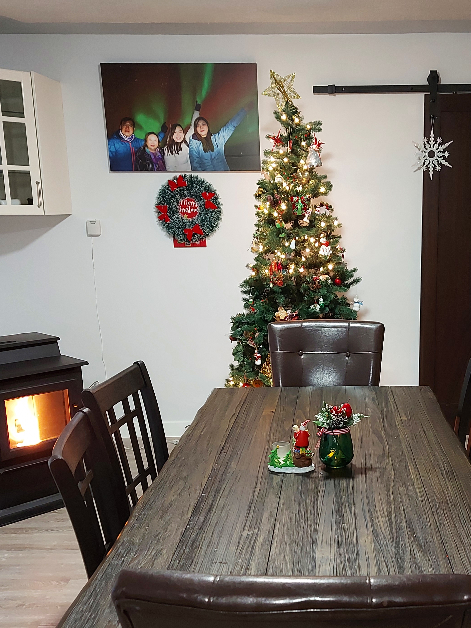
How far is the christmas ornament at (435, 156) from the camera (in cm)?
430.9
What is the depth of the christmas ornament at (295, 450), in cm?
210.0
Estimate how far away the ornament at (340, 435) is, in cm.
209.3
